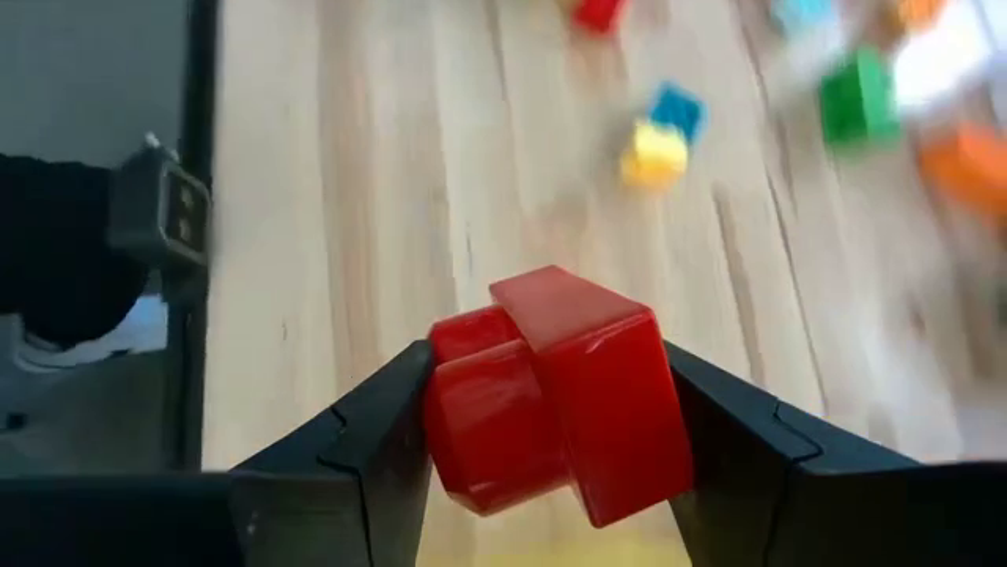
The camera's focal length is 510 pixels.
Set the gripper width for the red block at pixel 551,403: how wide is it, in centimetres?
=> 3.9cm
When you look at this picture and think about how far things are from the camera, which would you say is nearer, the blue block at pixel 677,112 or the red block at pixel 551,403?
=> the red block
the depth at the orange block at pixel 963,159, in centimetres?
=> 34.1cm
